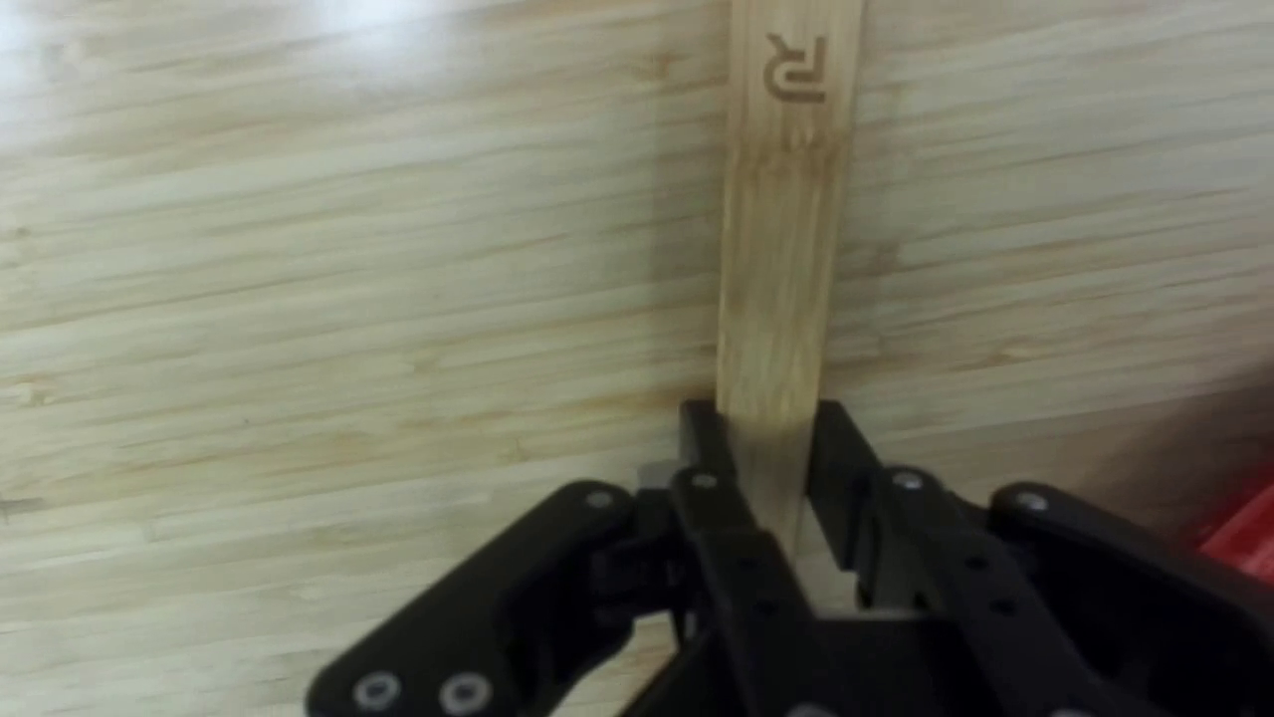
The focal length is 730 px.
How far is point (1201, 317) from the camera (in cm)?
17.2
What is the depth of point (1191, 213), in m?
0.163
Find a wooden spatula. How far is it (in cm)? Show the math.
Pixel: (782, 248)
Edges: (721, 270), (832, 281)
Size in the image = sqrt((832 - 721)^2 + (281 - 270)^2) = 112 px
Physical size ≈ 2.2 cm
Depth = focal length * physical size / size in the image = 730 * 2.2 / 112 = 14.3 cm
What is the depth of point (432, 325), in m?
0.167
